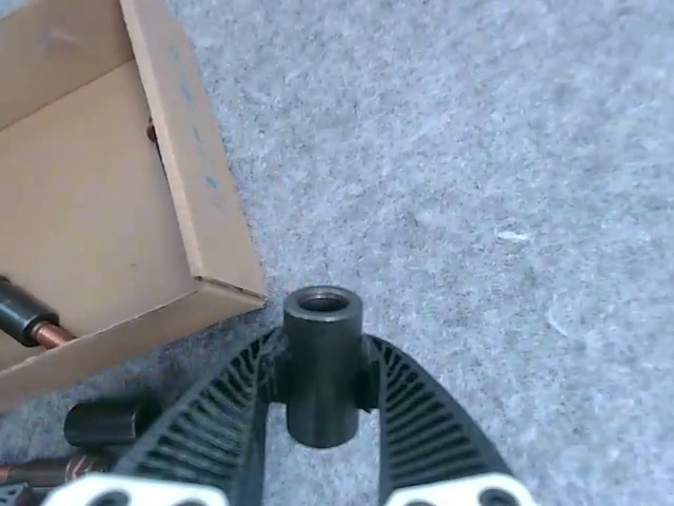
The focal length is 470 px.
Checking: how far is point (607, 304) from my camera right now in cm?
17.1 centimetres
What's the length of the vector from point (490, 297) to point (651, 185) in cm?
7.2 centimetres
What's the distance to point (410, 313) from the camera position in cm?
18.6 centimetres
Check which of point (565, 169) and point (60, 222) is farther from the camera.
point (60, 222)
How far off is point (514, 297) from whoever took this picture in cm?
17.8 centimetres
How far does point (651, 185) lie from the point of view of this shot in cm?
17.6 centimetres
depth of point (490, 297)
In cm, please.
18.0 centimetres
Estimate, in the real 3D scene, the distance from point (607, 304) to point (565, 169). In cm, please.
5.3 centimetres
